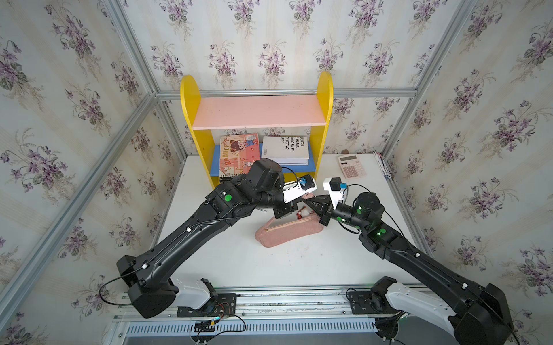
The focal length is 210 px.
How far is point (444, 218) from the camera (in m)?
0.864
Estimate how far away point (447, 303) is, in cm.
44.9
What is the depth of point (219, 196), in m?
0.441
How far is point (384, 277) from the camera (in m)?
0.699
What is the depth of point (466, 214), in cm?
76.9
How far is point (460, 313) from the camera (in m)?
0.426
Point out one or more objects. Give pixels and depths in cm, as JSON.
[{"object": "blue white slim box", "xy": [382, 162], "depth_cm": 120.0}]
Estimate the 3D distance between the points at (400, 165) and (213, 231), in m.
1.084
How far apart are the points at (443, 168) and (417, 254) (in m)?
0.559
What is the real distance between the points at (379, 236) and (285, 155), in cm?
53.5
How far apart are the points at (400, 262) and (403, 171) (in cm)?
74.2
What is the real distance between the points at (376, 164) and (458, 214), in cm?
45.9
